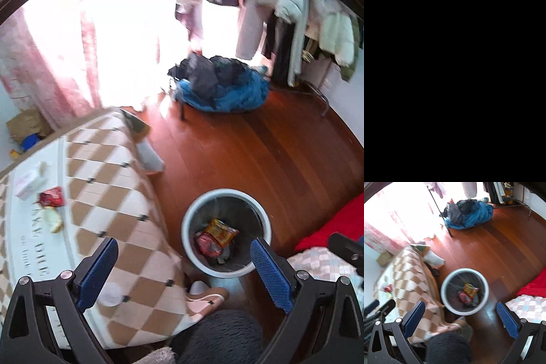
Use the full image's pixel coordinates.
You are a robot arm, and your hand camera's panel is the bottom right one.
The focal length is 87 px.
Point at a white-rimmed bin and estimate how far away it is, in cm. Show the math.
Pixel: (446, 283)
Opposite edges: (464, 267), (464, 315)
Size in the image = 315 − 267 = 48 px
True size ≈ 25.5 cm
Distance from the camera = focal length × true size ÷ size in the image = 87 × 25.5 ÷ 48 = 46.2 cm
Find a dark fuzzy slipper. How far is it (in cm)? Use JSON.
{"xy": [447, 347], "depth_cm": 19.6}
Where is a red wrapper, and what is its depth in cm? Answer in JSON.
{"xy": [388, 289], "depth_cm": 35.9}
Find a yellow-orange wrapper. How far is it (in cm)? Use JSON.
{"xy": [469, 290], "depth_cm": 60.6}
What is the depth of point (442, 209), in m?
0.870
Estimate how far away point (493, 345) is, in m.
0.503
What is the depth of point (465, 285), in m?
0.628
